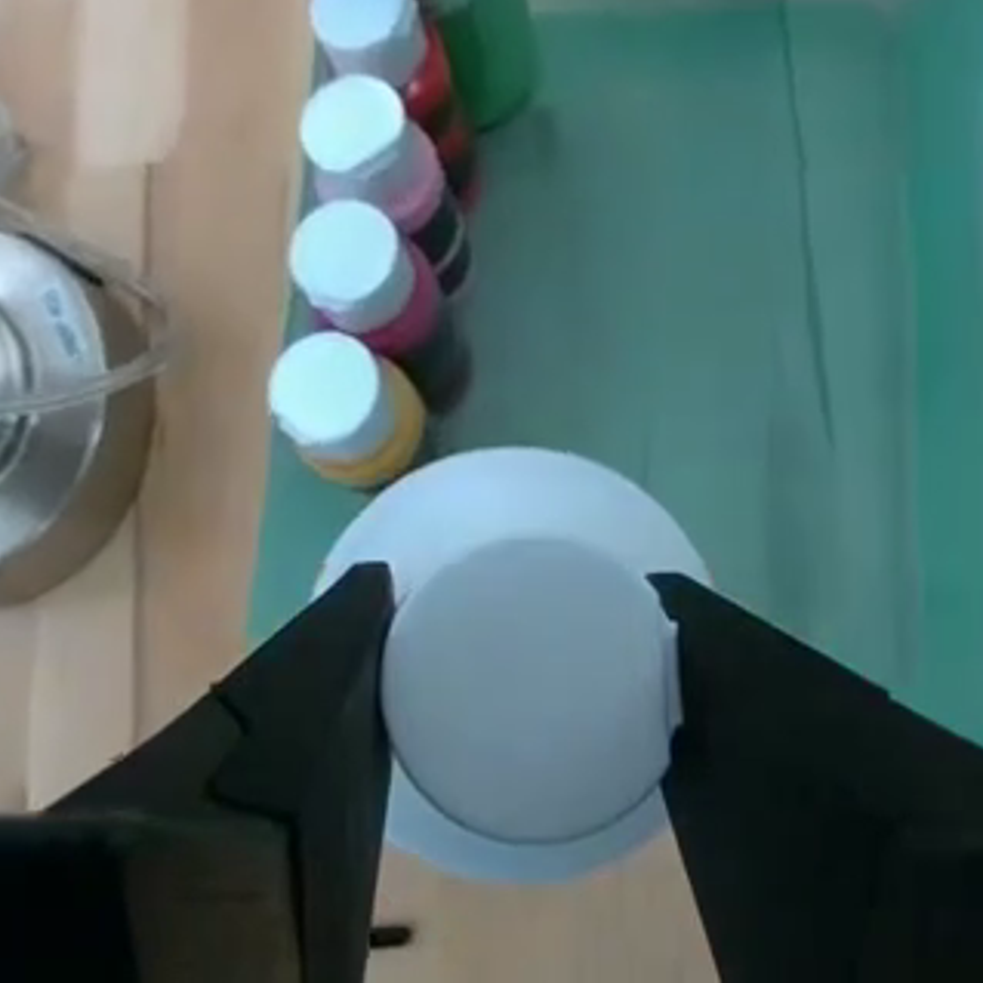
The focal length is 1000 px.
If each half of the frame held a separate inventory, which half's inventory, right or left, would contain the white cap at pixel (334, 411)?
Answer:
Left
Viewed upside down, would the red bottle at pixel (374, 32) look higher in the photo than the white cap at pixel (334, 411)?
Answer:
No
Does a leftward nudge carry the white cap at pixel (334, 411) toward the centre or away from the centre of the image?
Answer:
Away from the centre
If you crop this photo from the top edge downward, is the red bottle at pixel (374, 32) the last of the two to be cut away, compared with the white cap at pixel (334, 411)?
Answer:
No
